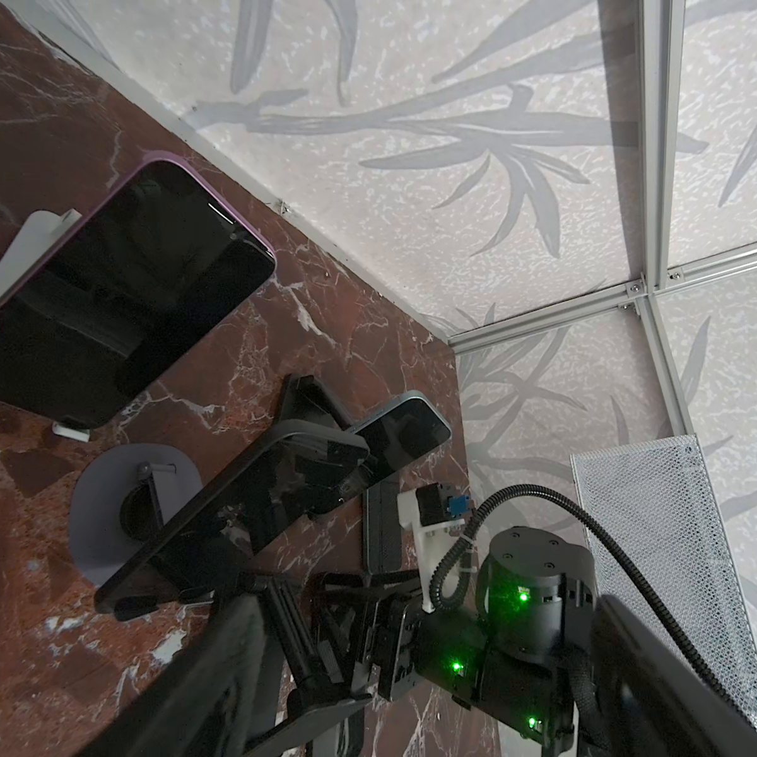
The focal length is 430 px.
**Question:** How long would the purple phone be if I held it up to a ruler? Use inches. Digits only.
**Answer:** 5.7

